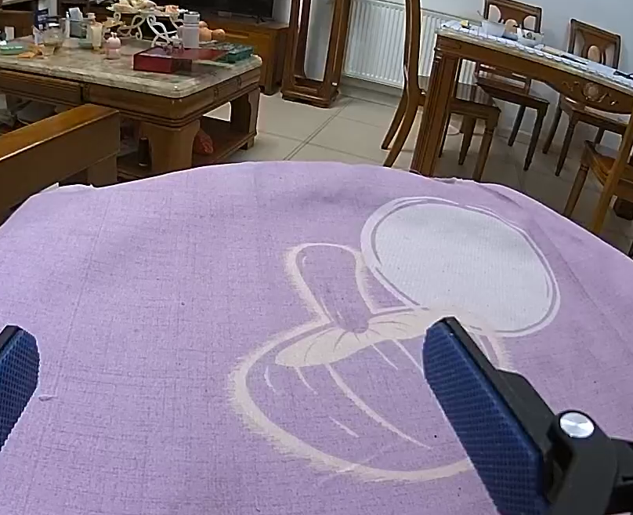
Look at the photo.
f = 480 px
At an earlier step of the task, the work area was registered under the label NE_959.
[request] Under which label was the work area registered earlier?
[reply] The work area was registered under the label NE_959.
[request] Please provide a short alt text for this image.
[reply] Gripper above a lilac cloth in a furnished room
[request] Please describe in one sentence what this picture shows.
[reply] A gripper with two blue textured fingers is positioned over a surface covered with a lilac printed cloth, with wooden tables and chairs on a tiled floor in the background.
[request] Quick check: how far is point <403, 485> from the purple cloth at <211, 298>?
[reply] 16.6 cm
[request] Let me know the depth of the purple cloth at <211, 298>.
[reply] 30.5 cm
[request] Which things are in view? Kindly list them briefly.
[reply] Gripper fingers, printed cloth, wooden tables, chairs, radiator, assorted tabletop items
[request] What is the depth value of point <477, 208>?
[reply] 43.9 cm
